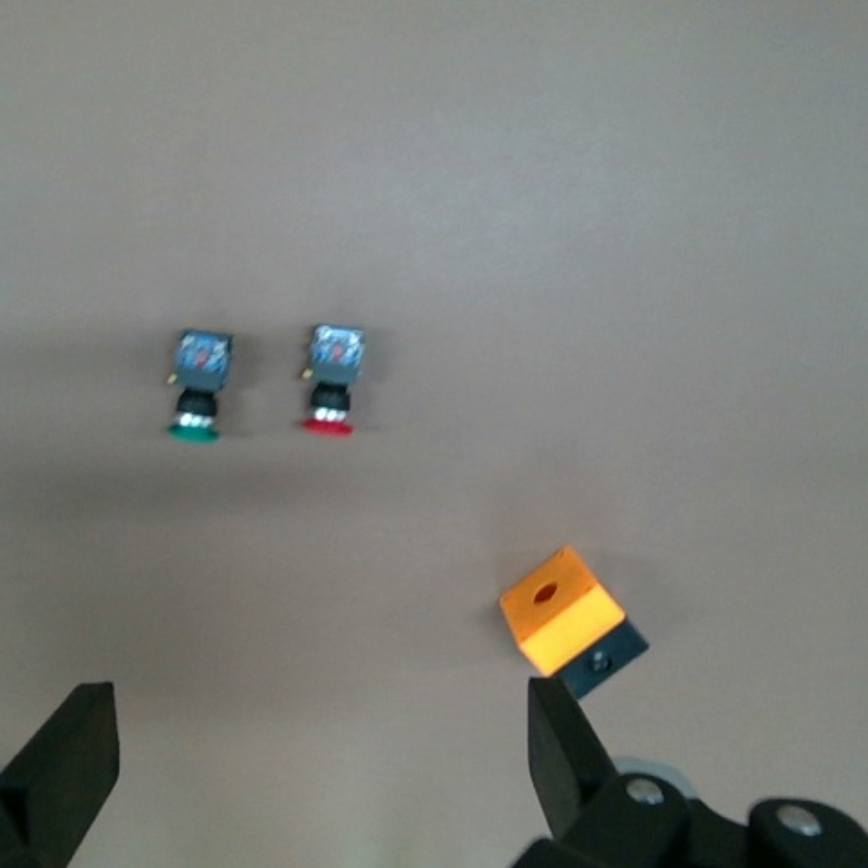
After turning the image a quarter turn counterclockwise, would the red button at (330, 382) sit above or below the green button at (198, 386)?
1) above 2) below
1
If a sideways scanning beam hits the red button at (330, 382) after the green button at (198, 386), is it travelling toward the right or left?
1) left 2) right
2
